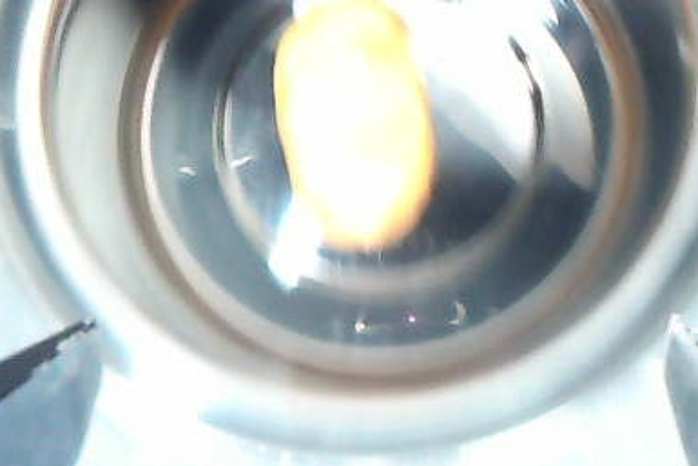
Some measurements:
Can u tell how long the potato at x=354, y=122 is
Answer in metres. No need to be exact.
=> 0.09
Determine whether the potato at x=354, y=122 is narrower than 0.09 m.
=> yes
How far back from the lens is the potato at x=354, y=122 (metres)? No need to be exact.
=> 0.26
